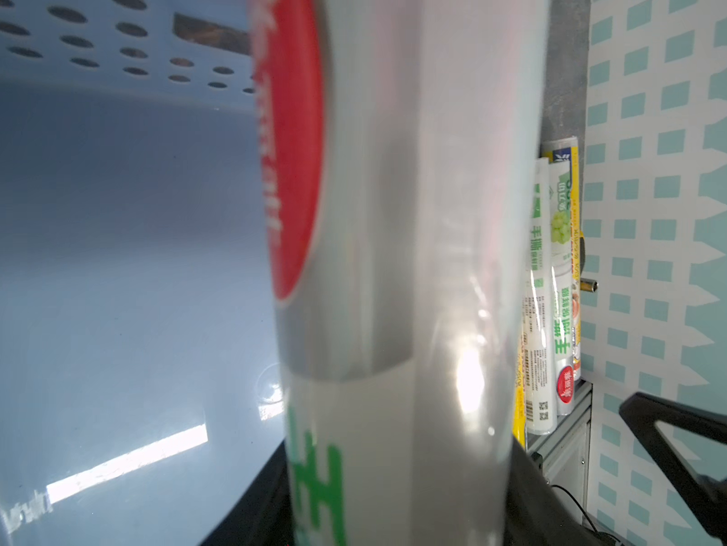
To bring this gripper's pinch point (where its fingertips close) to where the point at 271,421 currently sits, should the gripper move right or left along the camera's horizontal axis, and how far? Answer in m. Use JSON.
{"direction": "left", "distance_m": 0.068}

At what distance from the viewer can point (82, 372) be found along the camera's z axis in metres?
0.155

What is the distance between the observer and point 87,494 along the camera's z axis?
6.36 inches

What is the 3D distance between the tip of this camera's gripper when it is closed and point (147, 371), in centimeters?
13.9

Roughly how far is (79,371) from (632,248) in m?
0.656

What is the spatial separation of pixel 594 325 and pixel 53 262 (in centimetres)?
68.5

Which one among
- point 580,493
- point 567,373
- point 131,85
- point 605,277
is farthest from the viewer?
point 580,493

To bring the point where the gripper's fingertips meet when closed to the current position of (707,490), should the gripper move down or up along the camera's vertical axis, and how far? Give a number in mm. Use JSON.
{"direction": "down", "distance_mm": 57}

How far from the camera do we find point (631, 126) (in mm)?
440

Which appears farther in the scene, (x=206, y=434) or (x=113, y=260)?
(x=206, y=434)

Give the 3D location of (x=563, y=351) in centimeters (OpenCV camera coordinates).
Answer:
(25.0, 9.1, 35.9)

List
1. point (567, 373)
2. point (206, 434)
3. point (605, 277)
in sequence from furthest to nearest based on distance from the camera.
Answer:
point (605, 277)
point (567, 373)
point (206, 434)

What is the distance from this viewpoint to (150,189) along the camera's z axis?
16.0cm

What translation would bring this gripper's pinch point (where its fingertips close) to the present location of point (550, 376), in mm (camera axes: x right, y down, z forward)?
(209, 65, 243)

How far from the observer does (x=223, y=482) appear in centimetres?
19.5

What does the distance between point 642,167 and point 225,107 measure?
58.4cm

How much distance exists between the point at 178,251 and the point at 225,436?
0.105m

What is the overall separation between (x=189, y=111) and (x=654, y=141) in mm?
602

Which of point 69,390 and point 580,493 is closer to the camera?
point 69,390

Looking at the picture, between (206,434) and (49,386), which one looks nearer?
(49,386)

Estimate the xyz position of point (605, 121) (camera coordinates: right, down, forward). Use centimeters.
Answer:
(40.7, -23.8, 46.8)

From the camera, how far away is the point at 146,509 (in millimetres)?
176

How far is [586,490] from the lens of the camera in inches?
22.91

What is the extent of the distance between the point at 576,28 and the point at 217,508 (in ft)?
2.073

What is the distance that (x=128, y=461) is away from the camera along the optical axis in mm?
169

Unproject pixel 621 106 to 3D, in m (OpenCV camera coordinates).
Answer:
(0.417, -0.252, 0.446)

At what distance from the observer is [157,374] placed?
0.171 meters
